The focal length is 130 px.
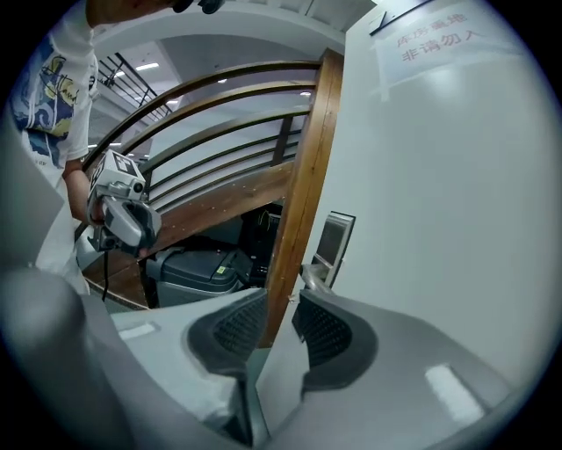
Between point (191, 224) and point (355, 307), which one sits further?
point (191, 224)

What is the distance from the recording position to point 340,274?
0.752ft

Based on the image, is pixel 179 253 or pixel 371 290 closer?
pixel 371 290

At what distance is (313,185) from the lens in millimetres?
652

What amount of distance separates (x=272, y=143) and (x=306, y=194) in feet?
5.498

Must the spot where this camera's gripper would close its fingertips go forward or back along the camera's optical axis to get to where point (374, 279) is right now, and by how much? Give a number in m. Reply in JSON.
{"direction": "forward", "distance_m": 0.058}

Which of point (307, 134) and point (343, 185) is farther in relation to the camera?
point (307, 134)

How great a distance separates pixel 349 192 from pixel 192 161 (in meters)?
2.196

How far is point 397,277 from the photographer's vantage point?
13.4 centimetres

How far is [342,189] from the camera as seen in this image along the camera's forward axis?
26.3cm

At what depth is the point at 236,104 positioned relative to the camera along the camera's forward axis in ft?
5.223

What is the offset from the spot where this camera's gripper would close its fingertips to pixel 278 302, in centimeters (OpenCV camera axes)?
(-1.5, 43.8, 65.5)

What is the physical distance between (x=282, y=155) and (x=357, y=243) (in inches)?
79.29

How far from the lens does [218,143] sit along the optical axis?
1679 millimetres

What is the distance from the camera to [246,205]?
0.740 m

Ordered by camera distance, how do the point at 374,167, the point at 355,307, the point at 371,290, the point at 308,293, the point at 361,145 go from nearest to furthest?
the point at 355,307 → the point at 308,293 → the point at 371,290 → the point at 374,167 → the point at 361,145

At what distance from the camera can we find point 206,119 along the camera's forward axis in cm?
154.8

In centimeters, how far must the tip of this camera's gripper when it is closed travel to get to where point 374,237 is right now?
16.9

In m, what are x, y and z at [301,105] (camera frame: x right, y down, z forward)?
(0.108, -0.666, 0.595)

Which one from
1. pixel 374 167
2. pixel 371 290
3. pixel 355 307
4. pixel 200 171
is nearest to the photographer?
pixel 355 307

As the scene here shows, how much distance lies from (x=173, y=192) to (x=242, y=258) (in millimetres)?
1715

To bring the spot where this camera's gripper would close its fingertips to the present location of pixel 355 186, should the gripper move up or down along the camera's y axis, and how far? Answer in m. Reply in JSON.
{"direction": "up", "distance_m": 0.125}

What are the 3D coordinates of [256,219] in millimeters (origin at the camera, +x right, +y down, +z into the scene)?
(-234, -48, 1202)

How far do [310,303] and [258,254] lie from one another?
1250 mm

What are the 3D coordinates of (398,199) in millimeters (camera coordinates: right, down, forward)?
(164, -36, 151)

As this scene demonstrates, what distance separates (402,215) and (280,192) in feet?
2.227

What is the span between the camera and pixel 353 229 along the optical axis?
0.725ft
